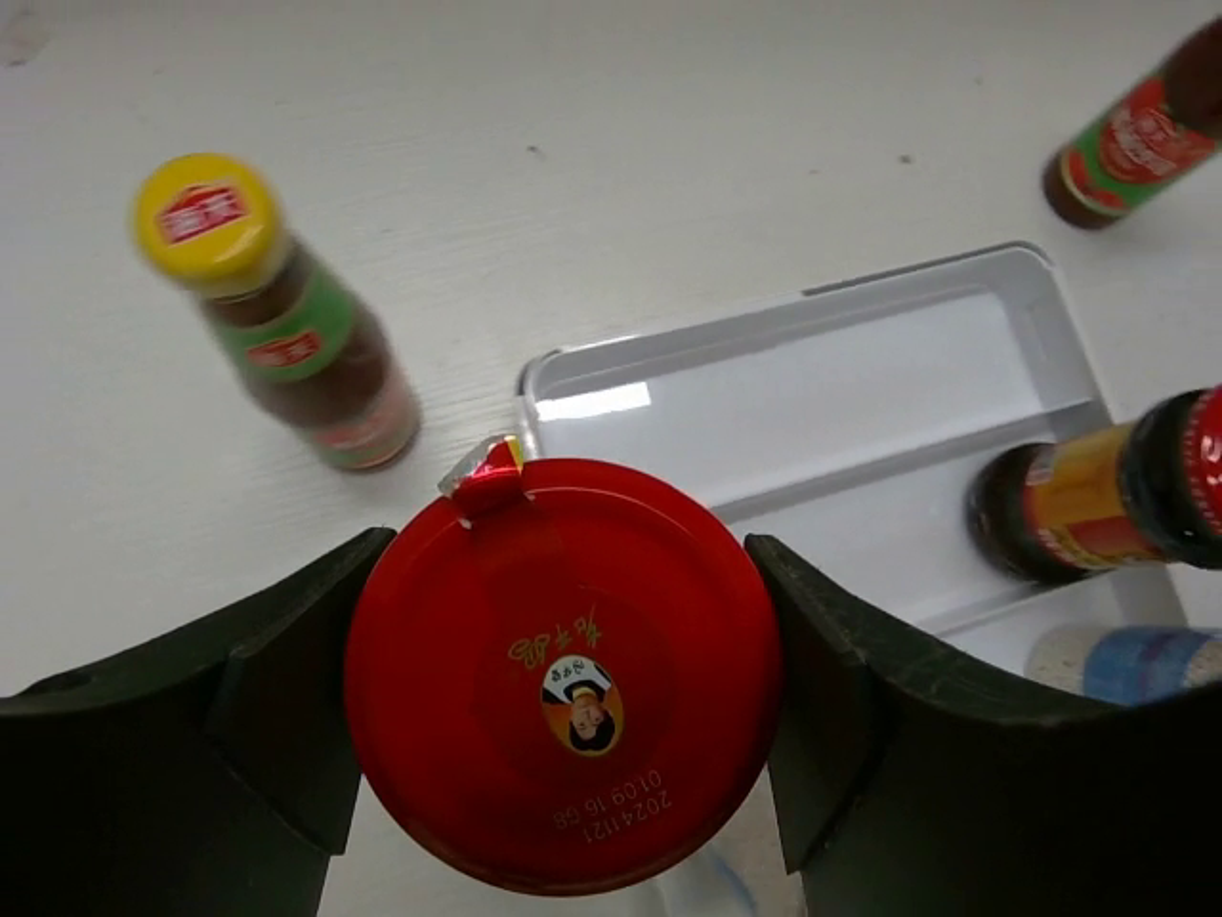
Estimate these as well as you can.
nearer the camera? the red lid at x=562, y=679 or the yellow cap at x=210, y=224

Going with the red lid.

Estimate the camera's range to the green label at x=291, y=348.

Roughly 21.5 cm from the viewpoint.

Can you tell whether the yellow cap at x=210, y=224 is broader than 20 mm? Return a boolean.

true

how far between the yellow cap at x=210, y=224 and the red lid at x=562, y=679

The distance is about 13.7 cm.

